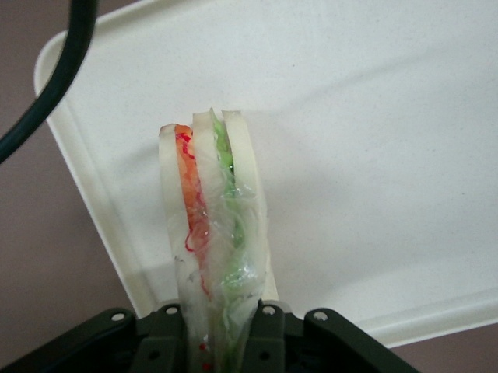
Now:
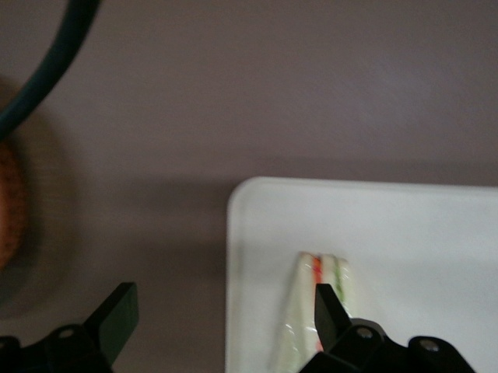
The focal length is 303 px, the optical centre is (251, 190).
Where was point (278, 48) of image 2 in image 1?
out of view
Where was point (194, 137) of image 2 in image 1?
out of view
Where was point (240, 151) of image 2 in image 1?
[20, 17]
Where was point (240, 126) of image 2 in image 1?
out of view
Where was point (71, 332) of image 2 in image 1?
on the gripper
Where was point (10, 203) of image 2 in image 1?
out of view
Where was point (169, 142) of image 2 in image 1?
out of view
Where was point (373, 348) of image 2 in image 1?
on the gripper
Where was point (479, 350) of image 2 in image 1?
[461, 170]
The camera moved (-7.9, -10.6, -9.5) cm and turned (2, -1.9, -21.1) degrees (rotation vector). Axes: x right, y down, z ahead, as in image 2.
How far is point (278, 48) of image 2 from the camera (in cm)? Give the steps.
Match in image 1: out of view, so can't triangulate
Estimated depth ≈ 27.0 cm
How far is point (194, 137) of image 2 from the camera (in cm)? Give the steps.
Match in image 1: out of view, so can't triangulate
Estimated depth ≈ 29.5 cm
